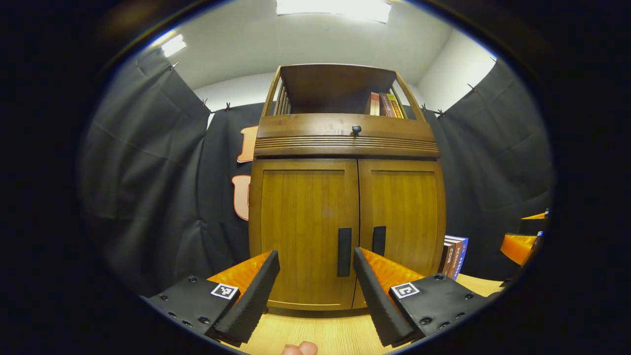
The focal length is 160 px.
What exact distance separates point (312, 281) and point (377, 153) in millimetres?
427

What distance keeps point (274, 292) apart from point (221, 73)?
3.038m

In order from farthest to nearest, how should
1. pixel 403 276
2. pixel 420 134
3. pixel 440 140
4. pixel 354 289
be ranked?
1. pixel 440 140
2. pixel 420 134
3. pixel 354 289
4. pixel 403 276

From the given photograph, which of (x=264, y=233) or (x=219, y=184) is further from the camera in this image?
(x=219, y=184)

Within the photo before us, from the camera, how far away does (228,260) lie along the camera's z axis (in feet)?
2.869

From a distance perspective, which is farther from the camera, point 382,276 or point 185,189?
point 185,189

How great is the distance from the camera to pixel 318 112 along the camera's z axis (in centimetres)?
88.0

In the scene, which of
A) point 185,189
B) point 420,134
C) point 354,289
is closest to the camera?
point 354,289

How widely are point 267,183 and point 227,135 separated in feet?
3.067

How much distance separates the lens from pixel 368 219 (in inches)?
14.39

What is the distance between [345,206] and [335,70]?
72.6 centimetres

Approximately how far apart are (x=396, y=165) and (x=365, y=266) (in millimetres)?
361

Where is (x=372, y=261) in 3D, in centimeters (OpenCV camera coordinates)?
(5.3, 8.4, 11.9)

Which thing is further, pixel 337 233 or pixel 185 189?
pixel 185 189

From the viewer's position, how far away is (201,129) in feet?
3.081

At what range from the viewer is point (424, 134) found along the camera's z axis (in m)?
0.400

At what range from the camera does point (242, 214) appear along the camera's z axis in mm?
873

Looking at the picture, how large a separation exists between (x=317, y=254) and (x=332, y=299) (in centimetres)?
17.7

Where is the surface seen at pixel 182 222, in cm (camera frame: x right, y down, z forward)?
(-80.0, 29.4, 67.9)

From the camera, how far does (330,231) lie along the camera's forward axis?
364mm

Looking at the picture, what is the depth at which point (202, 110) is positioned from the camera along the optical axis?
36.58 inches

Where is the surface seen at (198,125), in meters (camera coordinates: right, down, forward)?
(-0.881, -0.472, 0.897)

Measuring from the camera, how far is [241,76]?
1845 mm
